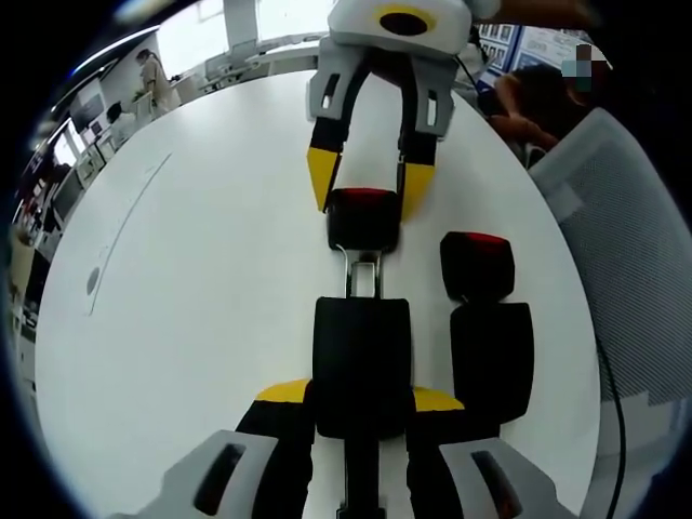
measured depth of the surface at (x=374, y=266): 6.4 inches
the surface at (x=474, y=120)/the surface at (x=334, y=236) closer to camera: the surface at (x=334, y=236)
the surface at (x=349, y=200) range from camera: 6.1 inches
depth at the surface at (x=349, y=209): 6.0 inches
